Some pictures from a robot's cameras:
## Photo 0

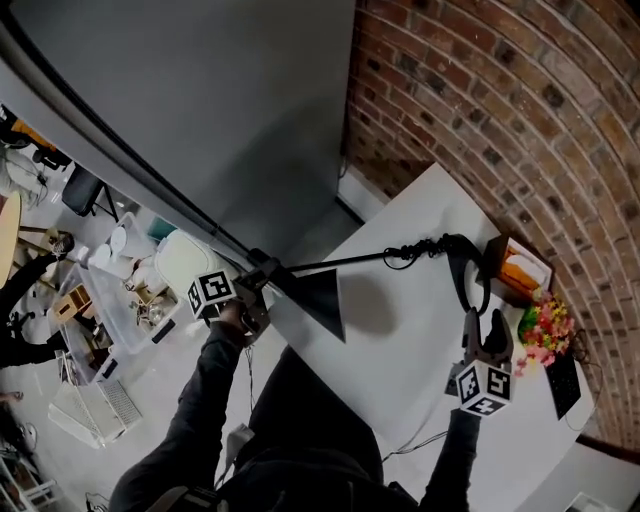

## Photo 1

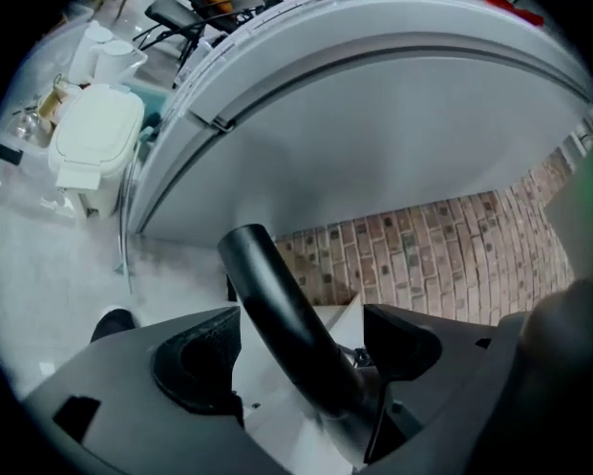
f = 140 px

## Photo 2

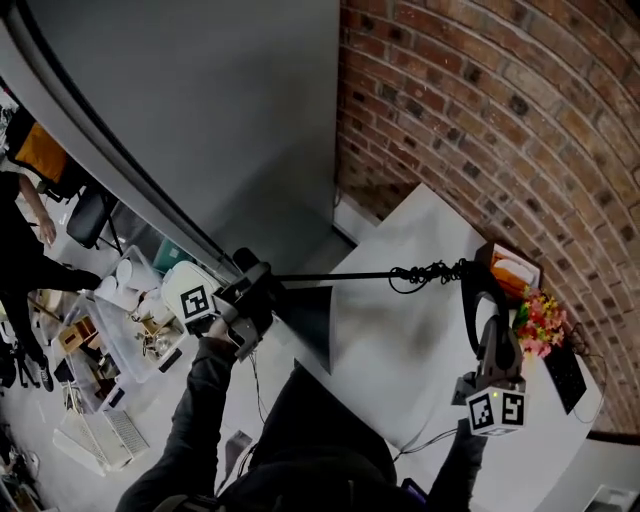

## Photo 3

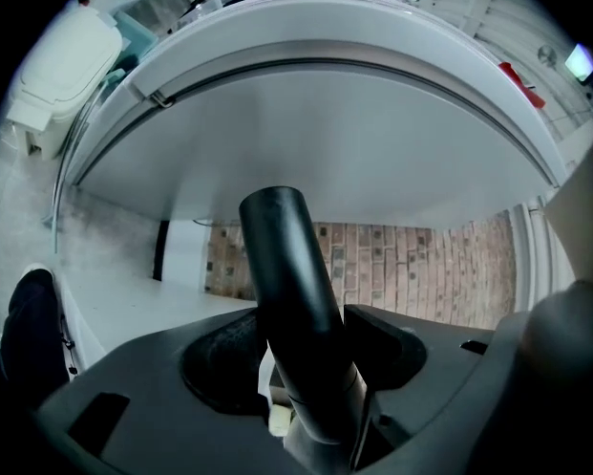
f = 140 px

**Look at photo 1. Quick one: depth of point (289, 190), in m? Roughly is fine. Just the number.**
0.29

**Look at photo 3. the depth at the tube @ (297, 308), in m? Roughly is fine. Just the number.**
0.09

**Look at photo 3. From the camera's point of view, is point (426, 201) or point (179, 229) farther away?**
point (179, 229)

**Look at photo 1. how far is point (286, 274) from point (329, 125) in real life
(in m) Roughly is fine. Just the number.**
0.18

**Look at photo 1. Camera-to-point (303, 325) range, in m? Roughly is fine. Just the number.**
0.10

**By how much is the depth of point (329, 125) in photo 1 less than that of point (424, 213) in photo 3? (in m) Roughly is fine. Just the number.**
0.20

